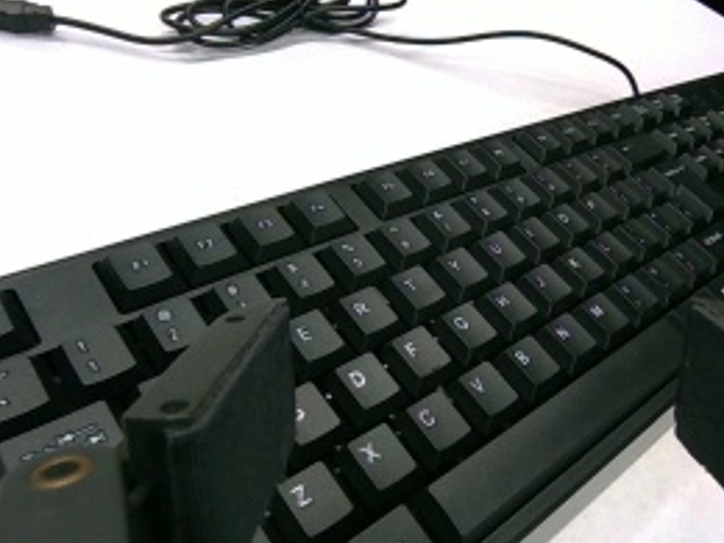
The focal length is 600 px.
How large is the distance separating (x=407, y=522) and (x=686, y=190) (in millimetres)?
197

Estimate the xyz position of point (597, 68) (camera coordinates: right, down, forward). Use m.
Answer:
(0.149, -0.129, 0.370)

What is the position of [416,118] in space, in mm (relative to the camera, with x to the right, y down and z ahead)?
(26, -71, 283)

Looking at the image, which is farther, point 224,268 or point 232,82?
point 232,82

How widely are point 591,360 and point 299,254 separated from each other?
3.71 inches

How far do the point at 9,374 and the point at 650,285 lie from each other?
190 mm

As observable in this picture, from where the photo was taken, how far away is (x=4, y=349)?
0.15 m

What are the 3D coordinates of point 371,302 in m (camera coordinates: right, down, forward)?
(0.003, 0.009, 0.171)

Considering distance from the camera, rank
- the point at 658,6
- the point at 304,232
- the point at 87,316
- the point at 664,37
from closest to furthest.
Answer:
the point at 87,316 < the point at 304,232 < the point at 664,37 < the point at 658,6

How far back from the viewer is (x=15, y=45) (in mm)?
261

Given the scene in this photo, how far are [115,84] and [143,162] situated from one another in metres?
0.05

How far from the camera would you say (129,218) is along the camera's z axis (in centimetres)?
20.7

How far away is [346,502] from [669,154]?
22.9 centimetres

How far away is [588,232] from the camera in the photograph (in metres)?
0.22

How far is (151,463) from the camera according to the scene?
64 millimetres

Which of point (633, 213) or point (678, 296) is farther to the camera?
point (633, 213)

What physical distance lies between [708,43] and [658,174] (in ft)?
0.96

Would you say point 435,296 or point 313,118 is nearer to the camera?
point 435,296

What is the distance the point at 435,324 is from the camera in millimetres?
172

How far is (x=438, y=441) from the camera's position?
145 mm

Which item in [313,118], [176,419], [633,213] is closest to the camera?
[176,419]

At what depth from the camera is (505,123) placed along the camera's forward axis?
0.30m

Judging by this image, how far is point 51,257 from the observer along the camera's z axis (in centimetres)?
19.1
